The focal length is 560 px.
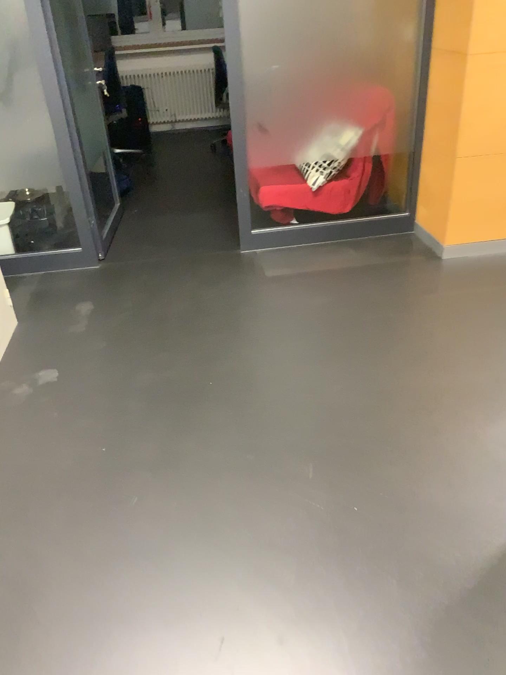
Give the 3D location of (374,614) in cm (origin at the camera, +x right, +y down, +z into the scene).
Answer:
(32, 73, 144)

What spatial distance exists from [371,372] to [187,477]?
3.00 ft

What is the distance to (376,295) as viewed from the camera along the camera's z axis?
9.65 feet

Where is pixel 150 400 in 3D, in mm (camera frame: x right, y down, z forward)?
(-415, 289, 2285)

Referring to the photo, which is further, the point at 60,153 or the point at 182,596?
the point at 60,153

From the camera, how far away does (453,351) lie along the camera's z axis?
2447 millimetres

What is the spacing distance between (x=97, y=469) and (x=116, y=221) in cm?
257

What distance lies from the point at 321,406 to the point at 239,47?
2.00 m

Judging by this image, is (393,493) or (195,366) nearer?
(393,493)

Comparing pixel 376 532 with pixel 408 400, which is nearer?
pixel 376 532

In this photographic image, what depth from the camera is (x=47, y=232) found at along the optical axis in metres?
3.64

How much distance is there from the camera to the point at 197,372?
244 cm

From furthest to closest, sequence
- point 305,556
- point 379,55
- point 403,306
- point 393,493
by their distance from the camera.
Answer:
point 379,55 → point 403,306 → point 393,493 → point 305,556

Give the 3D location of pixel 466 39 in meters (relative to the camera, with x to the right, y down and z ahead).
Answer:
(1.08, -1.47, 2.82)

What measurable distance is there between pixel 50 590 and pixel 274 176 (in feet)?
8.67

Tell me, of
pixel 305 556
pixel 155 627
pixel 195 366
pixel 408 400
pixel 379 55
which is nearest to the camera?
pixel 155 627

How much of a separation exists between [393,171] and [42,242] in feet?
7.58

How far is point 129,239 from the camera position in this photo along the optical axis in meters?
3.81

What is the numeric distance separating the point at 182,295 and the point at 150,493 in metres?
1.43

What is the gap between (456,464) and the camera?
188 cm

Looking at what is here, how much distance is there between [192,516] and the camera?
1756 millimetres

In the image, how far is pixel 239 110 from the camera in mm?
3148

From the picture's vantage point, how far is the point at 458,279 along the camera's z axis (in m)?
3.05
